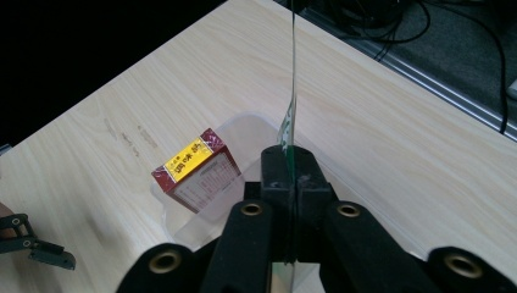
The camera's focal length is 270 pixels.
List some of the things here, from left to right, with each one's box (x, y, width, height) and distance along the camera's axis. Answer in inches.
- red yellow box: [151, 128, 90, 84]; 8.2 in
- clear plastic container: [151, 112, 271, 177]; 11.1 in

